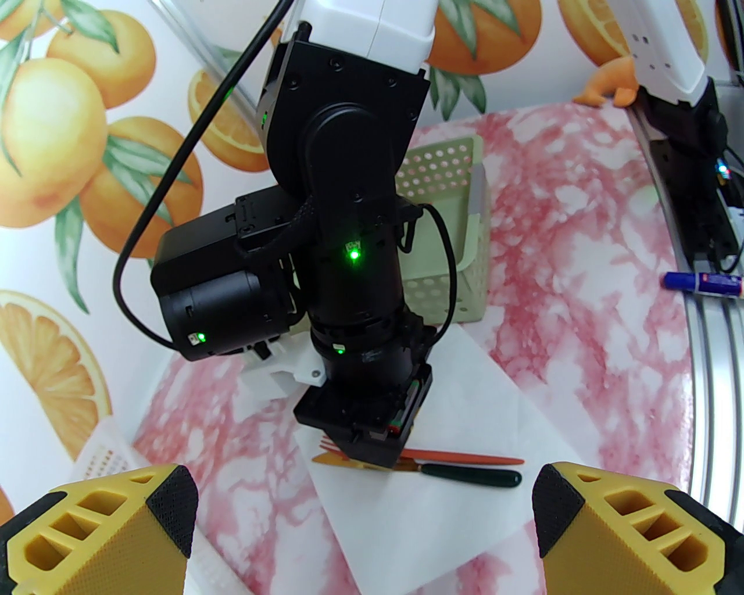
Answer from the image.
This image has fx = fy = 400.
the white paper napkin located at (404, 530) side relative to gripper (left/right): right
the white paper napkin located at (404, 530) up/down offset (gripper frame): down by 0.203 m
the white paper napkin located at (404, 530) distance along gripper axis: 0.094 m
